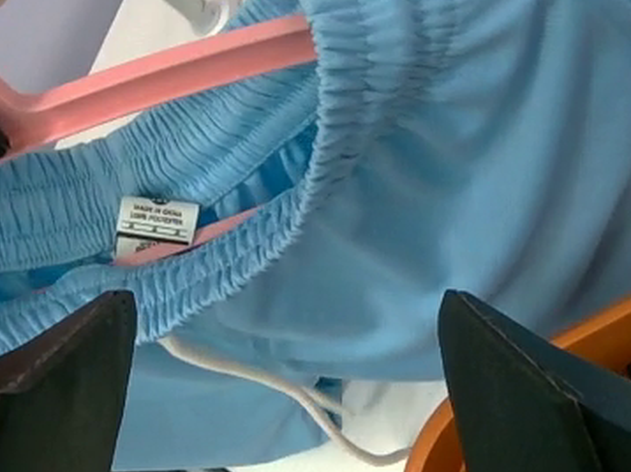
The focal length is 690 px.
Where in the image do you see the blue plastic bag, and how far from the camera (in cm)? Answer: not in frame
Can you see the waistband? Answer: yes
